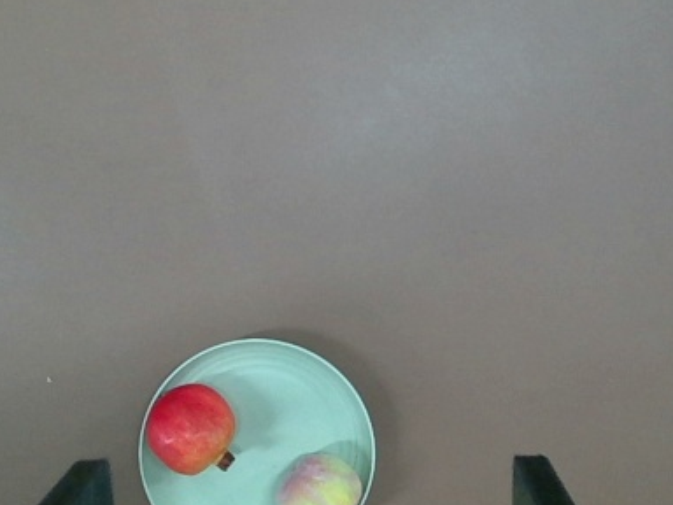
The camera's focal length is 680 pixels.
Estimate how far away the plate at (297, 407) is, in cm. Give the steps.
Real span ≈ 22.4 cm
Opposite edges: (139, 454), (374, 454)
Span in pixels = 374 − 139 = 235 px
Depth = focal length × real span ÷ span in pixels = 680 × 22.4 ÷ 235 = 64.8 cm
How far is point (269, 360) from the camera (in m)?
0.653
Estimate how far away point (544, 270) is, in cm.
66.2
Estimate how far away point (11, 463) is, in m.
0.665
